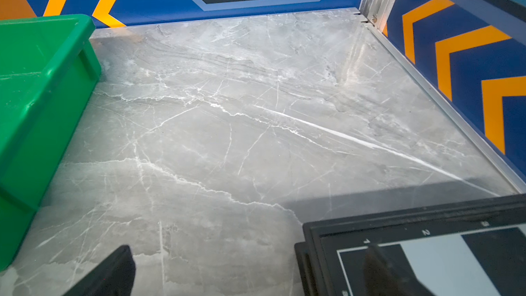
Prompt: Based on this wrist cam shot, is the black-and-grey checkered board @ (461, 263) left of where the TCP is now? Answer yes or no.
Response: No.

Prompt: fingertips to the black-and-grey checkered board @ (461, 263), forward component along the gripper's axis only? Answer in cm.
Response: Approx. 1.7 centimeters.

